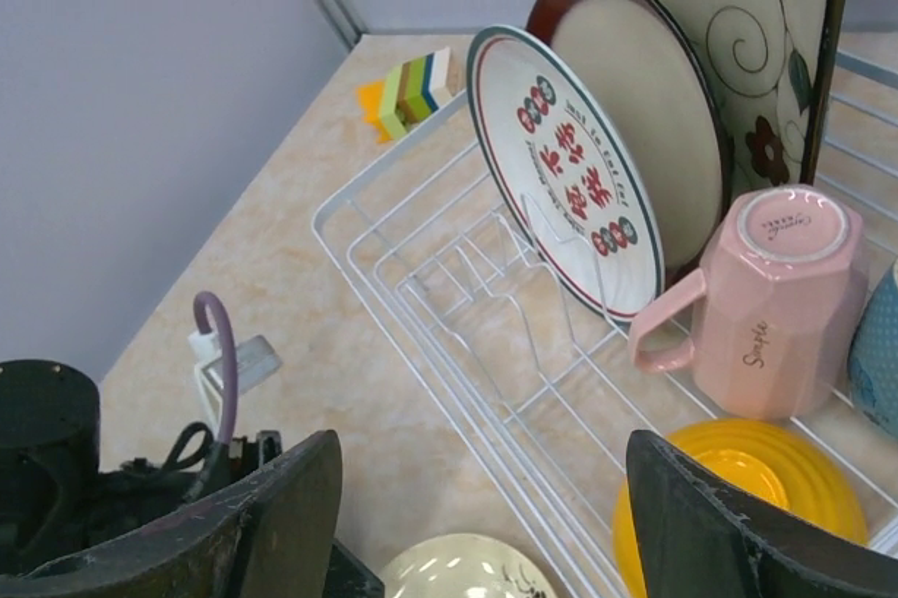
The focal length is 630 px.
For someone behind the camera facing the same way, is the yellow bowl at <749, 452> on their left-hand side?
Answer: no
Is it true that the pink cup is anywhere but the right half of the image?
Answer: no
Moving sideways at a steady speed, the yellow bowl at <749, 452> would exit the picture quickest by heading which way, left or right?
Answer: right
